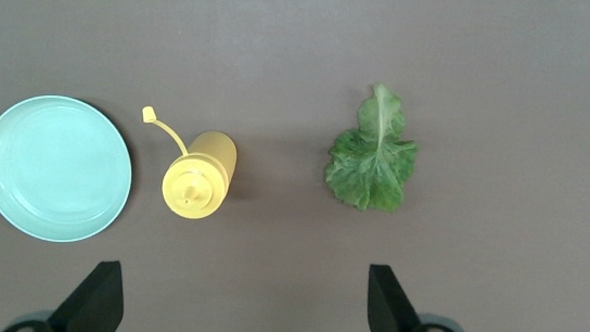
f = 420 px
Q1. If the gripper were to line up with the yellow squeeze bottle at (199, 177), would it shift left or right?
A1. Left!

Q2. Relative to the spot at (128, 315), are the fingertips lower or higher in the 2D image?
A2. The fingertips are higher in the 2D image.

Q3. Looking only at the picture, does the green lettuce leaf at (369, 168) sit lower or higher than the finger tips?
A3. In the picture, the green lettuce leaf at (369, 168) appears higher than the finger tips.

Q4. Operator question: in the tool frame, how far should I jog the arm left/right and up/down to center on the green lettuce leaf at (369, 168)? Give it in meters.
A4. To center the green lettuce leaf at (369, 168) on the tool axis, the gripper moves 0.136 m to the right and 0.047 m down.

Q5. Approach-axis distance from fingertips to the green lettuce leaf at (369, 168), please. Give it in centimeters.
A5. 38.7 cm more.

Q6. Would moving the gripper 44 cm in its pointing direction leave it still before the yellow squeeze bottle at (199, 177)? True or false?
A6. false

